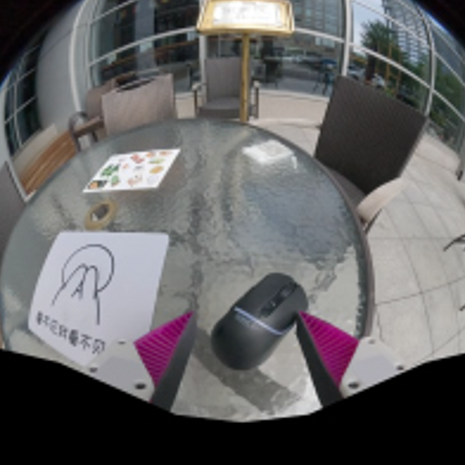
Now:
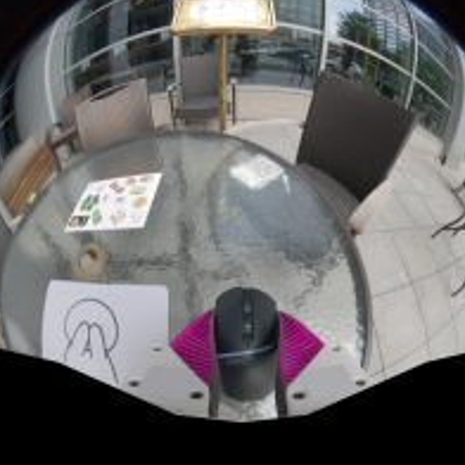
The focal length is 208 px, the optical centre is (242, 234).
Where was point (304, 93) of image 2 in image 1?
[326, 101]
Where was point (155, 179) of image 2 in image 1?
[173, 153]
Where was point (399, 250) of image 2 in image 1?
[411, 259]
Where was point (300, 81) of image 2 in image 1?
[323, 90]
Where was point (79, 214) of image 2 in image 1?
[98, 179]
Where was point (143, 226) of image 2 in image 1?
[157, 187]
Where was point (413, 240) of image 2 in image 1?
[426, 251]
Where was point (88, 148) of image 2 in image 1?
[112, 133]
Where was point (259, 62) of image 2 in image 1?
[284, 69]
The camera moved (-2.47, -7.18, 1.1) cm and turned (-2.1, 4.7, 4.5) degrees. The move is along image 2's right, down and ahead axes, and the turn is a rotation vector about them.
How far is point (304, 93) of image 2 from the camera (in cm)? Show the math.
In image 1: (326, 101)
Lens distortion: too large to triangulate
Estimated depth: about 218.4 cm
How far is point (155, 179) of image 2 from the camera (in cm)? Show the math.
In image 1: (173, 153)
Lens distortion: too large to triangulate
Estimated depth: about 41.0 cm
